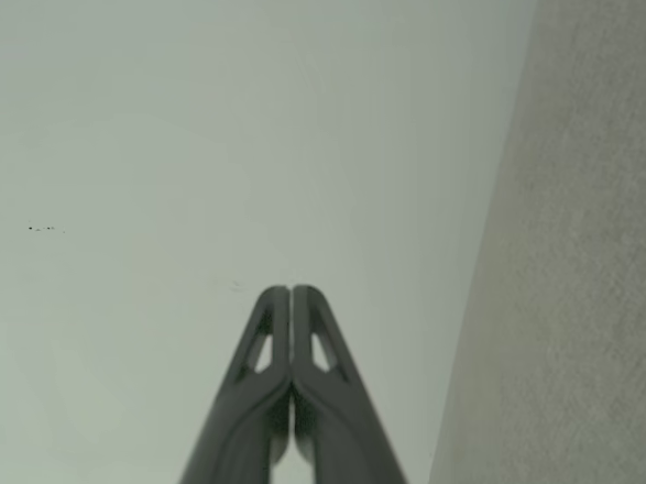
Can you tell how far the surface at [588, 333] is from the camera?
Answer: The camera is 24.4 cm from the surface at [588, 333].
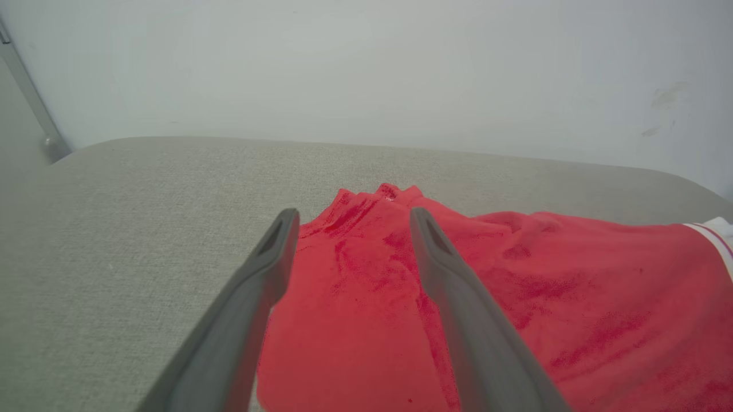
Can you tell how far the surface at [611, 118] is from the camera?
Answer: The camera is 63.3 cm from the surface at [611, 118].
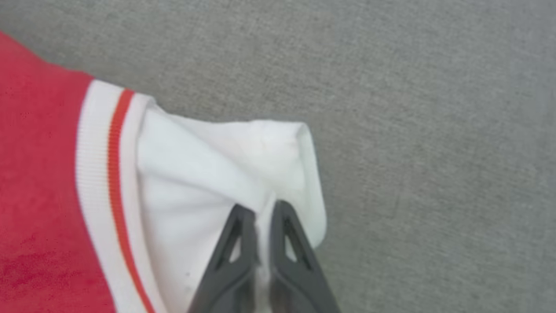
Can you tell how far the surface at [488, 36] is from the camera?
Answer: The camera is 21.5 cm from the surface at [488, 36].
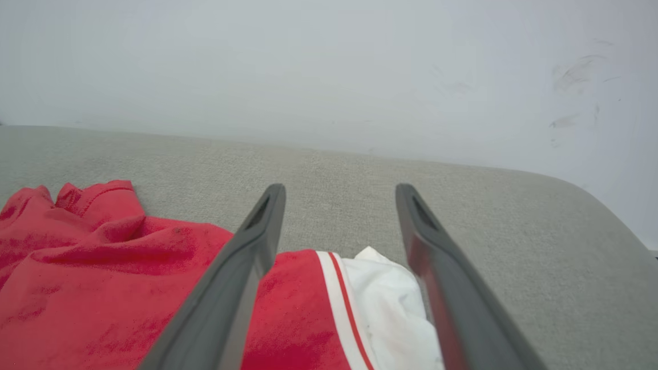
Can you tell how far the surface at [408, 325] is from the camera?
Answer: The camera is 18.6 cm from the surface at [408, 325].
